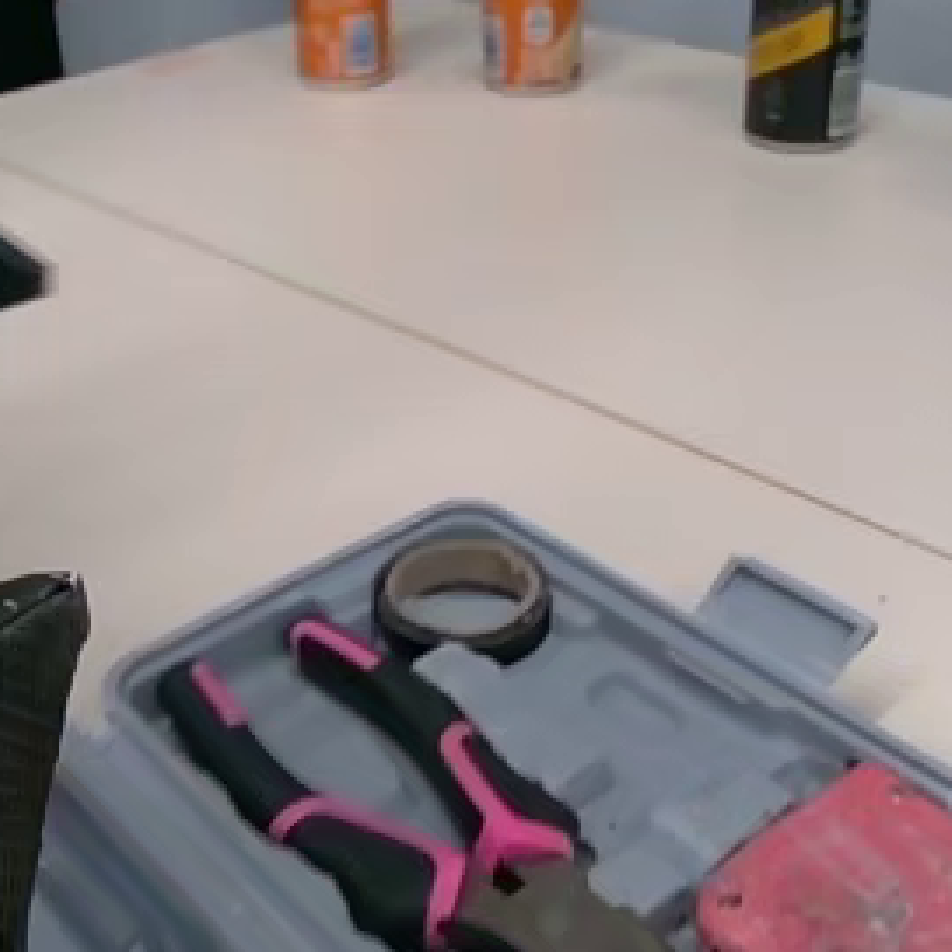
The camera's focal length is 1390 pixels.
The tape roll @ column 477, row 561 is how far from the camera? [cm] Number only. 35.9
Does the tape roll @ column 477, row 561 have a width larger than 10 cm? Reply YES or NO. NO
